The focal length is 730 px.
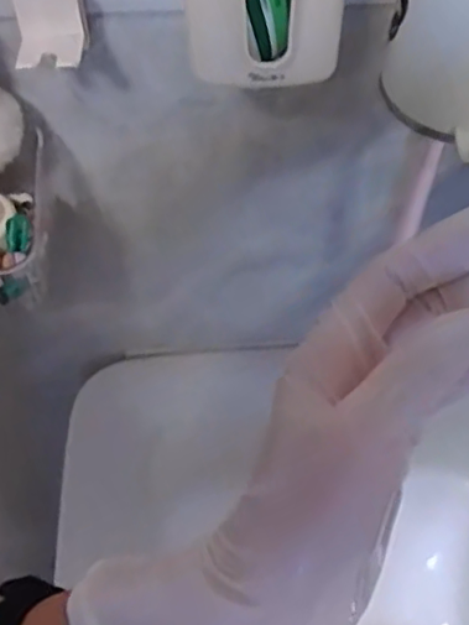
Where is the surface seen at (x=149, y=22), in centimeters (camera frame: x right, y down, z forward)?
(-4.7, -16.1, 40.0)

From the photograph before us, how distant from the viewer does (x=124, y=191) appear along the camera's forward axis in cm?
51.3

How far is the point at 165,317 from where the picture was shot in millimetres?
638

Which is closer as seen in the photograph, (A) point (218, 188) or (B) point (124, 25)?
(B) point (124, 25)

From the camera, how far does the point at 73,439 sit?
62.6 cm

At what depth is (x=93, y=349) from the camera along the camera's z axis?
66.7cm

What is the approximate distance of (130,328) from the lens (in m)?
0.649

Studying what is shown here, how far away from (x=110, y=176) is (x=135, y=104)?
69 mm

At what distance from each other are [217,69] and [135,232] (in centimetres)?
22.1

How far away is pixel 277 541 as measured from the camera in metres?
0.221

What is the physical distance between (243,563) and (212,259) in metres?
0.369

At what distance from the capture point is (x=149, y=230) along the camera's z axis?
54.8 centimetres

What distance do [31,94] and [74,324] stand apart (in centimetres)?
24.1

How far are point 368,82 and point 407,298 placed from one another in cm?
23.8

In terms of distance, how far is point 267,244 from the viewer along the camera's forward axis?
0.556 meters

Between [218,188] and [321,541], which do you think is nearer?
[321,541]

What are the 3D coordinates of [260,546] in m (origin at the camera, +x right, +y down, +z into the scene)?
(0.008, 0.069, 0.223)

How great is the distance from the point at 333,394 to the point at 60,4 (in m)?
0.261

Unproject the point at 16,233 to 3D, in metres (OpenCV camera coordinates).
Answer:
(-0.131, -0.049, 0.448)

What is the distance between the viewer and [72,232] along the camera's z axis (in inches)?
21.50

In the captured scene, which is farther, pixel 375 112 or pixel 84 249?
pixel 84 249

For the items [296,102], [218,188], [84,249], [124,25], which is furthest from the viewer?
[84,249]

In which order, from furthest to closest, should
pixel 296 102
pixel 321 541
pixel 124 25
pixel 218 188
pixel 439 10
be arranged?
pixel 218 188, pixel 296 102, pixel 124 25, pixel 439 10, pixel 321 541
